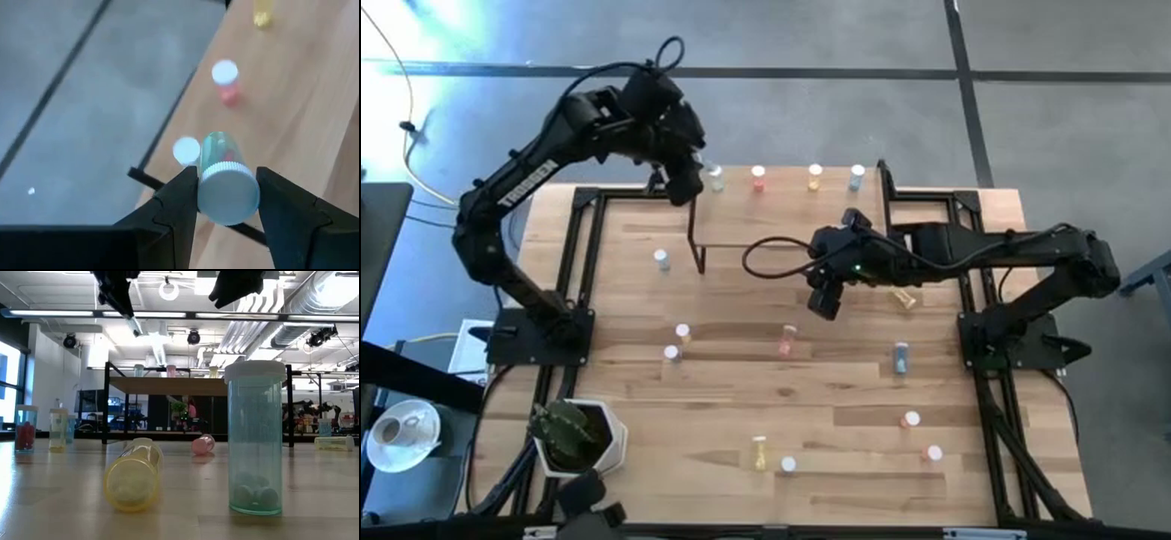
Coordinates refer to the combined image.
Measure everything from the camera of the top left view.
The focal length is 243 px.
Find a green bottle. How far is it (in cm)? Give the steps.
Pixel: (224, 177)
Edges: (199, 178), (255, 178)
Span in pixels = 255 - 199 = 56 px
Physical span ≈ 2.1 cm
Distance = focal length × physical span / span in pixels = 243 × 2.1 / 56 = 9.1 cm
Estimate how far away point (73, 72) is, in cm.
163.6
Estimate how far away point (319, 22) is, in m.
0.31
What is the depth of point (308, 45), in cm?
30.2
